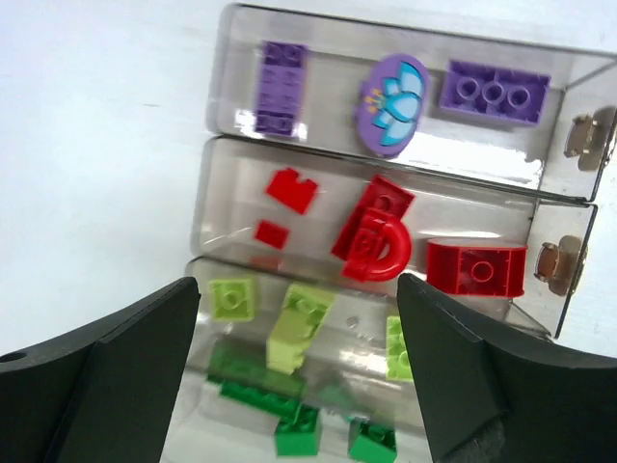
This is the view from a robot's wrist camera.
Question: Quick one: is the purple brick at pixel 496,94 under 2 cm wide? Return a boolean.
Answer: false

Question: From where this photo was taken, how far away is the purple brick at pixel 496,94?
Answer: 24.6 cm

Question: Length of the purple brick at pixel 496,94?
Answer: 6.3 cm

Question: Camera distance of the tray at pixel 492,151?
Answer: 26.9 cm

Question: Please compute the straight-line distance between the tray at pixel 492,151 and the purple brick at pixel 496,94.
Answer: 4.1 cm

